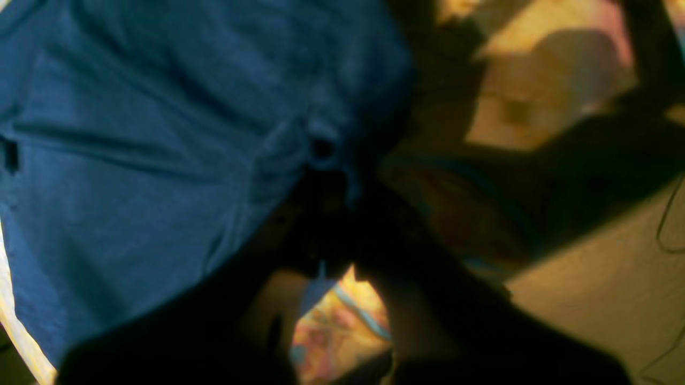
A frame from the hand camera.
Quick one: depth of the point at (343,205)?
0.095 meters or so.
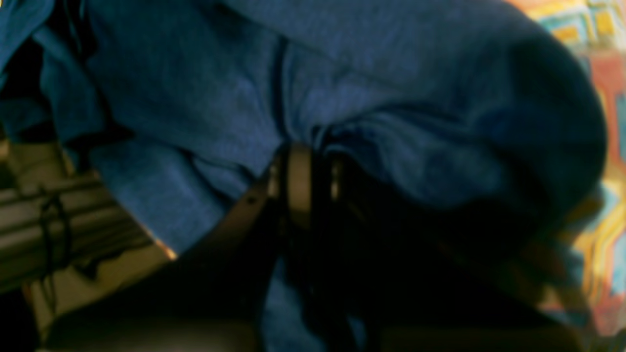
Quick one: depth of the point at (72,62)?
0.142 meters or so.
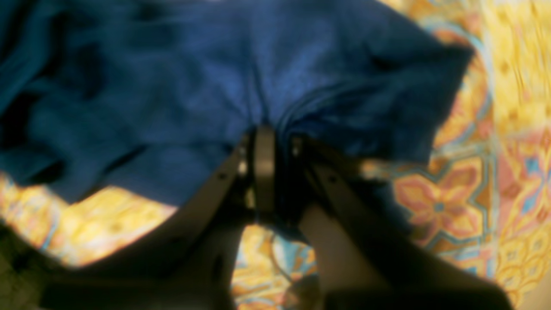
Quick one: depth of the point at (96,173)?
0.162 meters or so.
